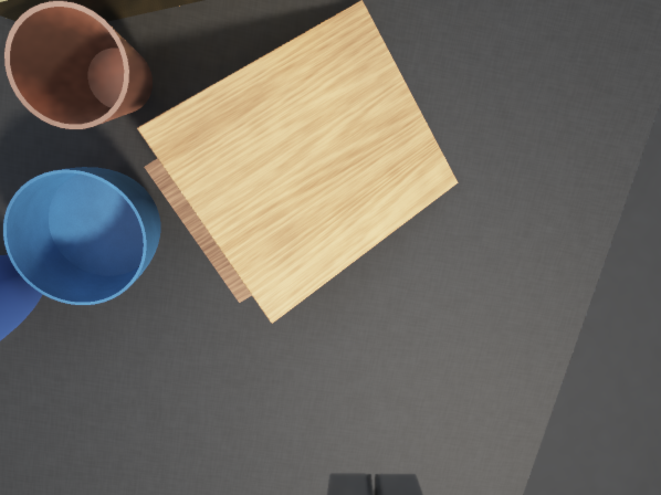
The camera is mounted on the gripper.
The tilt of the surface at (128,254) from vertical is 90°.
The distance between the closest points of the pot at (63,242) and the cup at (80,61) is 0.03 m.
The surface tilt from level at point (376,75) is 22°.
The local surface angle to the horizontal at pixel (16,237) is 89°.
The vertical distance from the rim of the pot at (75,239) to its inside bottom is 0.06 m.
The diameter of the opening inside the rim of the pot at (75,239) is 0.10 m.
